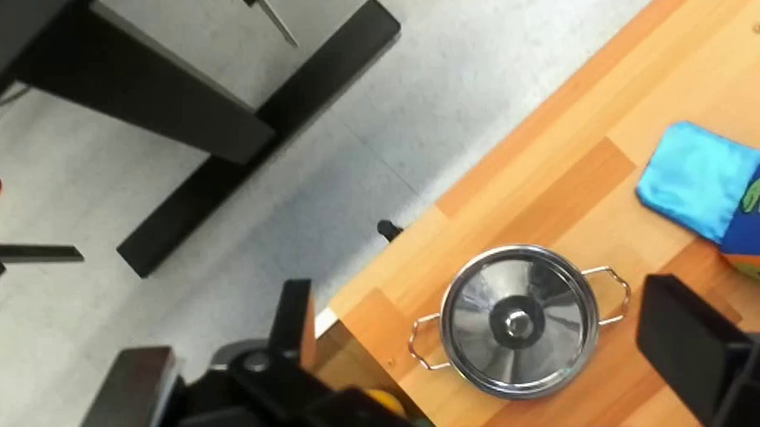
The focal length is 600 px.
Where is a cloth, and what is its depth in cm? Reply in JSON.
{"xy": [694, 181], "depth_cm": 40.7}
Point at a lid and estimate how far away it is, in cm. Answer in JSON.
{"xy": [519, 306], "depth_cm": 40.4}
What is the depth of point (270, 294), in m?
1.025
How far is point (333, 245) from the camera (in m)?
1.016
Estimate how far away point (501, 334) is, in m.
0.406
